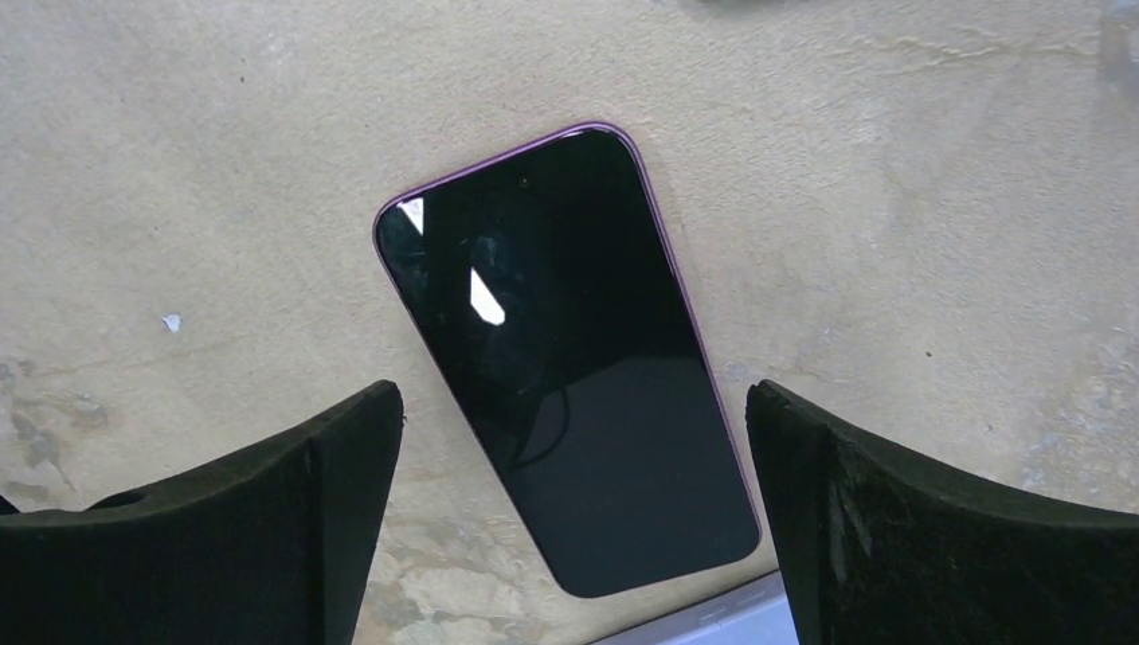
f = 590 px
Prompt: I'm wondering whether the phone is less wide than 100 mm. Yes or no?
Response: Yes.

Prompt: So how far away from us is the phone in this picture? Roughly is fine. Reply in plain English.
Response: The depth is 152 mm.

